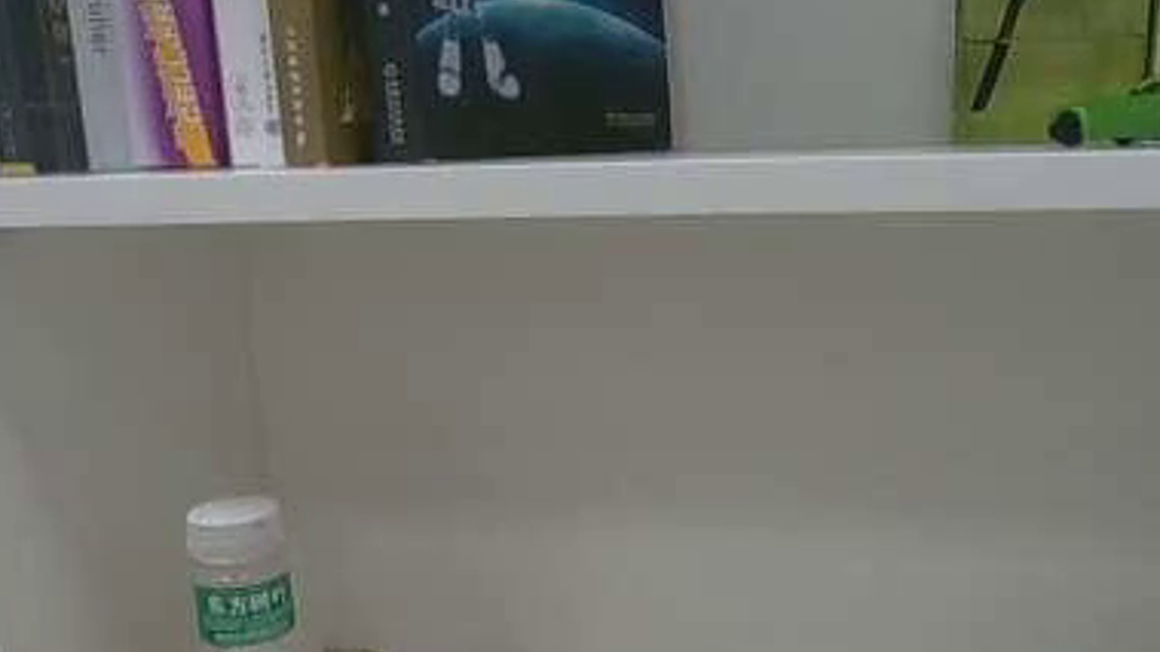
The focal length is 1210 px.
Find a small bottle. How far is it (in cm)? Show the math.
Pixel: (1057, 4)
Edges: (958, 5), (1156, 11)
Size in the image = sqrt((1156 - 958)^2 + (11 - 5)^2) = 198 px
Physical size ≈ 8.7 cm
Depth = focal length * physical size / size in the image = 1210 * 8.7 / 198 = 53.2 cm
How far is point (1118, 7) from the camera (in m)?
0.541
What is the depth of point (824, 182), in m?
0.386
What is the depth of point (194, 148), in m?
0.502
